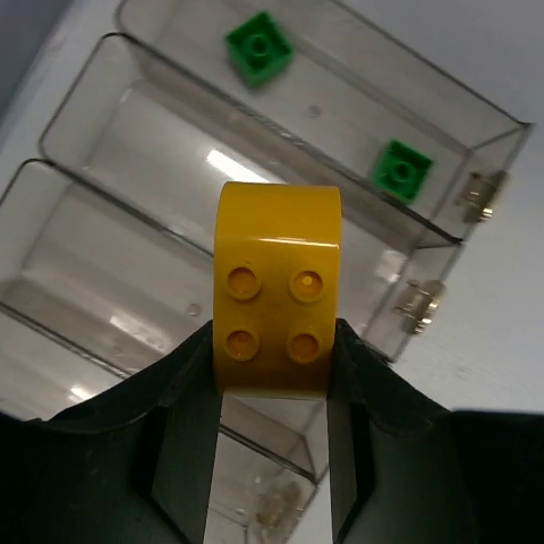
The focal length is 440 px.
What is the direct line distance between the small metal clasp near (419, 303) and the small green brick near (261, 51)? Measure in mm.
201mm.
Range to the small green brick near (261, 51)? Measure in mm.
298mm.
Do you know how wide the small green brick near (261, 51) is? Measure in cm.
3.9cm.
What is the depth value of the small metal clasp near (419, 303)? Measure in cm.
29.7cm.
